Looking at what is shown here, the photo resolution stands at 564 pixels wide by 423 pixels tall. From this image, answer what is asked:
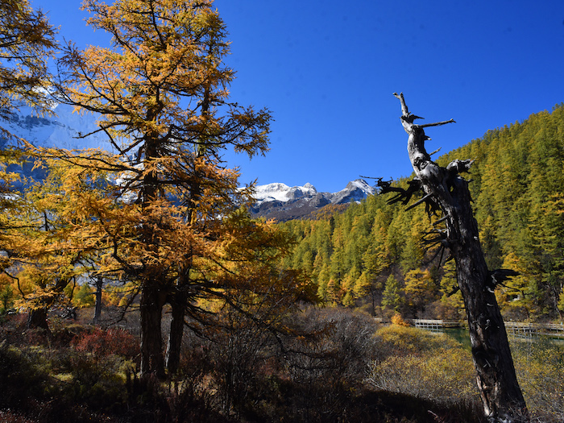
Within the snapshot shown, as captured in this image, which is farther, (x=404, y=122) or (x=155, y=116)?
(x=155, y=116)

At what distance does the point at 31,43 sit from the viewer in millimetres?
6171

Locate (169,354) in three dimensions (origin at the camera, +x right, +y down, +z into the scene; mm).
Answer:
(-3146, 3982, 7958)

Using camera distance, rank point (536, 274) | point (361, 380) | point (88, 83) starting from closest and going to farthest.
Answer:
point (88, 83) < point (361, 380) < point (536, 274)

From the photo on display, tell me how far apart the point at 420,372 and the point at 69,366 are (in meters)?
15.3

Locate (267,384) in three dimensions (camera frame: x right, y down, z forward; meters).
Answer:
(-0.43, 4.85, 8.01)

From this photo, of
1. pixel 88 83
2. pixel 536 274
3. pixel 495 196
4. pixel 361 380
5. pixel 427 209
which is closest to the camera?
pixel 427 209

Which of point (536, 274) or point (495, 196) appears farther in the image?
point (495, 196)

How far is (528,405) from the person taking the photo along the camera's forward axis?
10.4 m

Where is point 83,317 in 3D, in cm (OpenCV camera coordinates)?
(-1976, 1057, 2820)

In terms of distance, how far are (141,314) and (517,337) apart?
30153 mm

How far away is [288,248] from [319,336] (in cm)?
247

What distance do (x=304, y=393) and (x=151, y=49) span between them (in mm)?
8769

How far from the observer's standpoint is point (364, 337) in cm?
1750

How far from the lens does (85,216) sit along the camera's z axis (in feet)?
16.8

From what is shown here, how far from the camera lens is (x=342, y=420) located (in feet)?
20.5

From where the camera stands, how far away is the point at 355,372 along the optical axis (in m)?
11.1

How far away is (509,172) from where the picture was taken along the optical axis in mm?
58833

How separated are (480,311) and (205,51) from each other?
917 centimetres

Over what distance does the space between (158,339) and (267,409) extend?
2.95m

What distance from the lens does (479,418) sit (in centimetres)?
678

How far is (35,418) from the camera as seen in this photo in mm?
4058

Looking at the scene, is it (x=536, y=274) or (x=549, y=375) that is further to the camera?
(x=536, y=274)
